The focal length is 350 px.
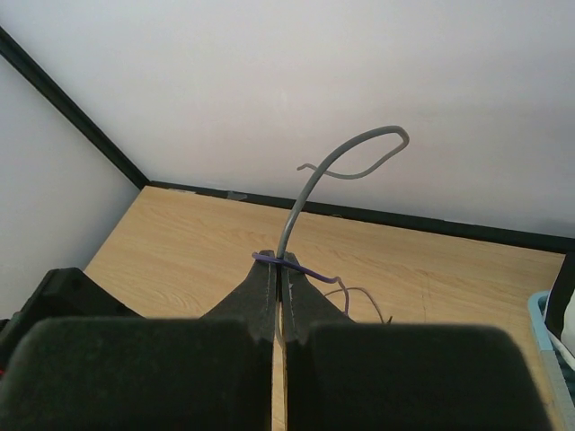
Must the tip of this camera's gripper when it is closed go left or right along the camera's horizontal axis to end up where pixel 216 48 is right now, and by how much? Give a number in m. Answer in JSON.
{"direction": "left", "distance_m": 0.080}

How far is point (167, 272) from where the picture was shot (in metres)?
0.722

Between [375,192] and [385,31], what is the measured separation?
0.959 ft

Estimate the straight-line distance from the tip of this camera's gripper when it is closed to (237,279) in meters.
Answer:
0.516

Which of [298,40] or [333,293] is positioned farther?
[333,293]

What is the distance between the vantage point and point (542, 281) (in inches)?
18.14

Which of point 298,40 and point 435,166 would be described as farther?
point 435,166

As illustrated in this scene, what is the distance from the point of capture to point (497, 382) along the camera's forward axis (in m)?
0.029

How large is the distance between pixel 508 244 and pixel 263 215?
43.2 centimetres

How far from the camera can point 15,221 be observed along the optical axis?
0.739 m

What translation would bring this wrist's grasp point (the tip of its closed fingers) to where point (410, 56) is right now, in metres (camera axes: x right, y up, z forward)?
(0.149, 0.189, 0.228)

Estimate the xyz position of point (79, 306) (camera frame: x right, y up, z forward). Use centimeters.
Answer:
(-11.7, -5.5, 20.6)

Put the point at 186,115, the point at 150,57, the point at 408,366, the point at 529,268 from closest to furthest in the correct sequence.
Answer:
the point at 408,366 → the point at 529,268 → the point at 150,57 → the point at 186,115

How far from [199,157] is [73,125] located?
1.025 ft

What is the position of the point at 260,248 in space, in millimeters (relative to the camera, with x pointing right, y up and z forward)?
(-36, -67, 673)

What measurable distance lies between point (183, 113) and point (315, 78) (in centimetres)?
29.2

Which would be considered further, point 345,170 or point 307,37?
point 345,170

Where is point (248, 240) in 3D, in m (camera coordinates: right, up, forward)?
(-0.060, -0.053, 0.695)

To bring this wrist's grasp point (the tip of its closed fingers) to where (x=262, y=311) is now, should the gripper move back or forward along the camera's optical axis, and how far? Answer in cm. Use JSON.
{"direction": "back", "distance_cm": 6.6}

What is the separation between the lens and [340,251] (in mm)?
605

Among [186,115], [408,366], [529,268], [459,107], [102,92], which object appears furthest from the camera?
[102,92]

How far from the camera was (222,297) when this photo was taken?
63.7 centimetres

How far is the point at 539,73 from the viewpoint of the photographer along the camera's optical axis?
0.335m

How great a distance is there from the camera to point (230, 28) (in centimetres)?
44.5

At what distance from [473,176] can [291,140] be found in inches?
11.10

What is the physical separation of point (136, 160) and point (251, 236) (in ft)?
1.375

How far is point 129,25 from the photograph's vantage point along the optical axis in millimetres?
515
